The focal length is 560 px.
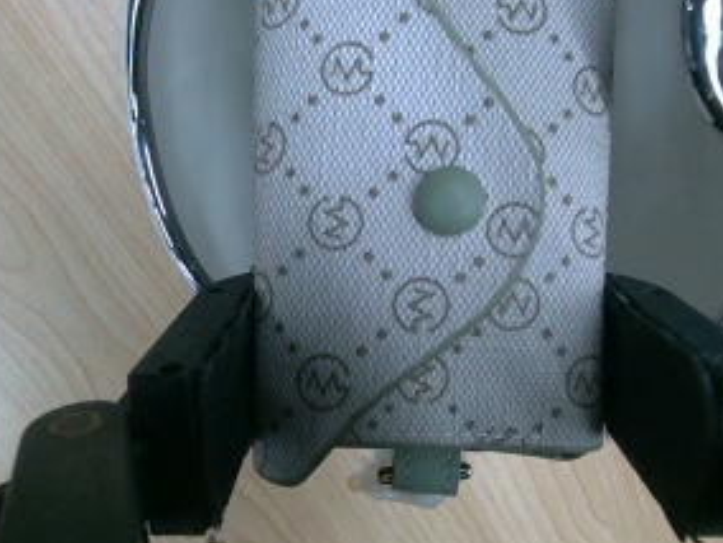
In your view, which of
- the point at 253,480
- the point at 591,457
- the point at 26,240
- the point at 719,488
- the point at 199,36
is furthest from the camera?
the point at 591,457

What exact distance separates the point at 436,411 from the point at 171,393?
0.120 feet

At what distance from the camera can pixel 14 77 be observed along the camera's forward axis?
6.19 inches

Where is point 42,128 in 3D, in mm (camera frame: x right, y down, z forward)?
(-91, -41, 161)

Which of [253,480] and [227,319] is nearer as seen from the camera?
[227,319]

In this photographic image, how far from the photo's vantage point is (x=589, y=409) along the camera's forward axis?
0.082 m

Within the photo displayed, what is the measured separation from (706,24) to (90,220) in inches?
6.35

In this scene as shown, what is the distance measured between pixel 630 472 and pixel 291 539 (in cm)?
15.2

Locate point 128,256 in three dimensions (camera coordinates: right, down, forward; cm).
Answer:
(-7.2, -0.5, 17.4)

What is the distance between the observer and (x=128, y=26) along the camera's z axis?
0.096 m

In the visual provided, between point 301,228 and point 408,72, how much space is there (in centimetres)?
2.7

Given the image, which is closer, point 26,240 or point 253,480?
point 26,240

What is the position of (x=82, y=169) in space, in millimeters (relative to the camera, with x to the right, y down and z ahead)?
(-82, -30, 166)

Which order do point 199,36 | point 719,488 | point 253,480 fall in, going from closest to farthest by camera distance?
1. point 719,488
2. point 199,36
3. point 253,480

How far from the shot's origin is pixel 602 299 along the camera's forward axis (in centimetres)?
8.3

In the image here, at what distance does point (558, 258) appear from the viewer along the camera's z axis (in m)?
0.080

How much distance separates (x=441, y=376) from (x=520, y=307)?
0.015 meters

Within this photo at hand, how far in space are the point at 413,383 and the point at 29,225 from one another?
139 millimetres

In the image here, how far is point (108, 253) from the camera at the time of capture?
0.172m

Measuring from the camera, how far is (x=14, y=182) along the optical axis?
0.162 m

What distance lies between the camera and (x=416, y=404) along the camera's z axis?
0.261ft

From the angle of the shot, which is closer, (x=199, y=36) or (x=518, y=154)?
(x=518, y=154)

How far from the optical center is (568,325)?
80 mm
